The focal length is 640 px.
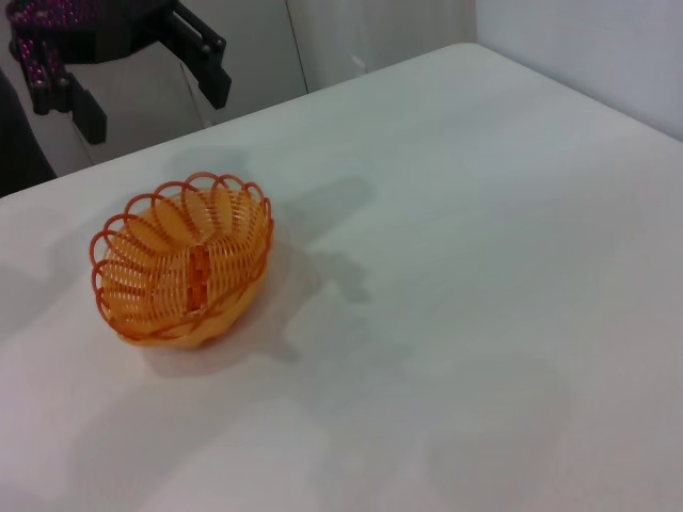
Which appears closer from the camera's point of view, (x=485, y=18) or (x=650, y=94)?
(x=650, y=94)

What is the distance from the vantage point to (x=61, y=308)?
1.721 feet

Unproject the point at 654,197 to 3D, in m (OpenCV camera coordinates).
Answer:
(0.245, -0.048, 0.522)

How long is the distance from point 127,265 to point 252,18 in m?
1.339

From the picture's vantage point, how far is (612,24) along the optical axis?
591 mm

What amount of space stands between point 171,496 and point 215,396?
2.85 inches

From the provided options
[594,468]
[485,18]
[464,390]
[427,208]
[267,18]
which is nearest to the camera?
[594,468]

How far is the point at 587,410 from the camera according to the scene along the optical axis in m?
0.377

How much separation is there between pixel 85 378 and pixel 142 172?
0.290 metres

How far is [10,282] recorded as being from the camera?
56.5 cm

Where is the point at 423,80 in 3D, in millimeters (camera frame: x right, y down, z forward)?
(88, -210, 765)

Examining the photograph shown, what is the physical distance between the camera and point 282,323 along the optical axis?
18.55 inches

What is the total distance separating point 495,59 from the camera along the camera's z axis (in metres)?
0.780

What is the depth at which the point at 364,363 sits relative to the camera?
43.0cm

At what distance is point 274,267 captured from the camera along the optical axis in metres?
0.525

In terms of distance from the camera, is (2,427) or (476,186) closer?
(2,427)

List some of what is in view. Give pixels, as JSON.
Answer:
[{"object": "yellow basket", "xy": [183, 262]}]

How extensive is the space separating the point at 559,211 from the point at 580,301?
106 mm
